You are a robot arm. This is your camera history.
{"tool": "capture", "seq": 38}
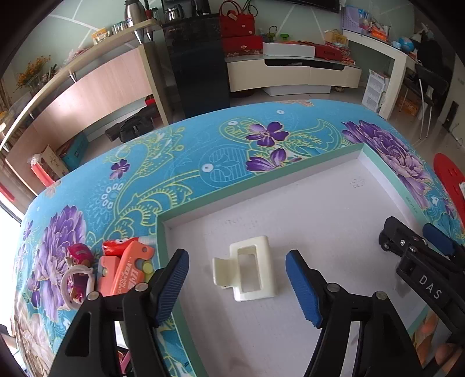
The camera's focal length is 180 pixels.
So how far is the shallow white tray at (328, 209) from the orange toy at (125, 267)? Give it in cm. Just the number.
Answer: 22.2
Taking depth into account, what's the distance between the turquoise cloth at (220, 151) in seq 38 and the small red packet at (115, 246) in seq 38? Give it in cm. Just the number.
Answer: 18.9
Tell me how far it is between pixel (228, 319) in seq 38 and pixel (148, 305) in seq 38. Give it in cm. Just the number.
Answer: 9.7
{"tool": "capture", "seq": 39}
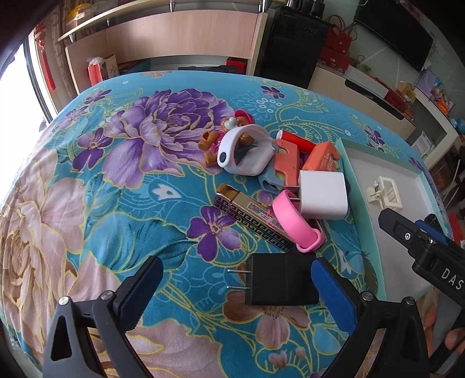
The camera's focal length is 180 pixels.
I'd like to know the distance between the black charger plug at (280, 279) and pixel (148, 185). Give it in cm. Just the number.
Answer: 14.7
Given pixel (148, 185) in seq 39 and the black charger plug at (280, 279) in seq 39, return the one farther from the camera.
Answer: pixel (148, 185) in seq 39
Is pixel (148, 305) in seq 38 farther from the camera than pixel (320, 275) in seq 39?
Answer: Nope
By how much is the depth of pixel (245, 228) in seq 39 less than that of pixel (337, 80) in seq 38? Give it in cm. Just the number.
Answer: 94.8
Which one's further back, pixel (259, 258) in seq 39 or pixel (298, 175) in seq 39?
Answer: pixel (298, 175) in seq 39
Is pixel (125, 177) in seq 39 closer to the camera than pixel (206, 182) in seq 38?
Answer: Yep
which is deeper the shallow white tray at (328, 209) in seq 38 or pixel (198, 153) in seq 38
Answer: pixel (198, 153) in seq 38
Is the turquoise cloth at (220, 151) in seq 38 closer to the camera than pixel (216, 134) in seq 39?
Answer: Nope
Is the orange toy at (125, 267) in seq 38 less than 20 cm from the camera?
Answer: Yep
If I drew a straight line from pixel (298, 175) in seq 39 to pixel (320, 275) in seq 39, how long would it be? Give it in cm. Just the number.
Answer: 11.0
